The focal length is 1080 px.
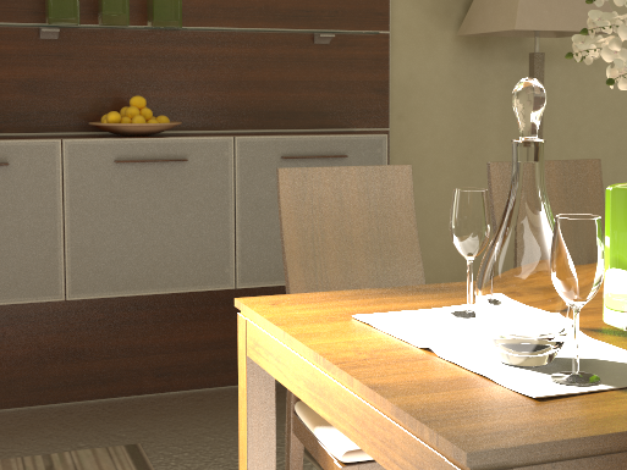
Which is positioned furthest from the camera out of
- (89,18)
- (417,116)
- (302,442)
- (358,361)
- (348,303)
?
(417,116)

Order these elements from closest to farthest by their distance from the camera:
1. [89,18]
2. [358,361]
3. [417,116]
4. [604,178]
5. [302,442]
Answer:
[358,361] → [302,442] → [89,18] → [417,116] → [604,178]

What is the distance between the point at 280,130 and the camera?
4.40m

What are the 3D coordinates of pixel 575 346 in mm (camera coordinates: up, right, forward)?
(-156, 368, 1520)

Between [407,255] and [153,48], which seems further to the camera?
[153,48]

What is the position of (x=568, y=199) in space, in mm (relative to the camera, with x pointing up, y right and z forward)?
(95, 688, 2893)

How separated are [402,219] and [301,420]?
1.83 ft

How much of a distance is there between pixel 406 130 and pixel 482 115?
37cm

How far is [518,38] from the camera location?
15.6 ft

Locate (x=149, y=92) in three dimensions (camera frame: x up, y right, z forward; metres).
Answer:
(0.55, -0.63, 4.21)

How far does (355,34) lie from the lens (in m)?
4.28

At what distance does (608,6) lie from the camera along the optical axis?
4284 millimetres

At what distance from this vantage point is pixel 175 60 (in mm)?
4221

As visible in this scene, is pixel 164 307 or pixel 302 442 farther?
pixel 164 307

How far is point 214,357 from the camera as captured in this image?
4.42 m

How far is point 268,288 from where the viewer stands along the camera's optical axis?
14.6 feet

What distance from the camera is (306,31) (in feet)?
13.5

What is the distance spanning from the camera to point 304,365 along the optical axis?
1799mm

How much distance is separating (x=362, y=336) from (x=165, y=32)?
8.41 ft

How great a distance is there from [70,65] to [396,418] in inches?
117

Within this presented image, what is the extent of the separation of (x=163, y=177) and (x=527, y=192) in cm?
249

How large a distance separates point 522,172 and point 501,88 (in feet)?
10.7
